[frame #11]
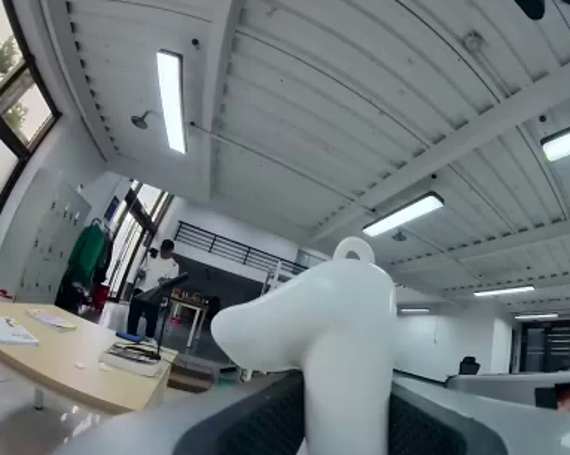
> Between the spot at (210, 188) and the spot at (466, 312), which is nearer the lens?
the spot at (210, 188)
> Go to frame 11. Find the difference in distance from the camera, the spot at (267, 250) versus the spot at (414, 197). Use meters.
about 4.34 m
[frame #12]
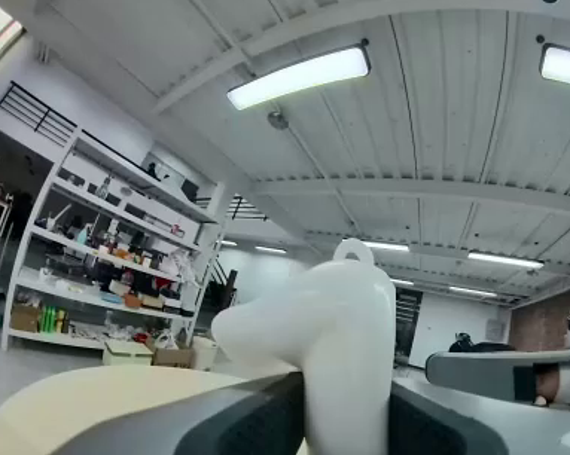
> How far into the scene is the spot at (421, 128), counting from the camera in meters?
about 1.76 m
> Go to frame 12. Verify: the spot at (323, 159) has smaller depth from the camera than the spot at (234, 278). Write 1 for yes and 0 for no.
1
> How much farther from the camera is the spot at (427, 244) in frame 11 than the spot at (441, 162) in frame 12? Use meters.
1.22 m
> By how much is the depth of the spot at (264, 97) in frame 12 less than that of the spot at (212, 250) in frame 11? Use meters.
5.32 m
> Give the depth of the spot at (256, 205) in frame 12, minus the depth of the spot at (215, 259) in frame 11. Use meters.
-2.84 m
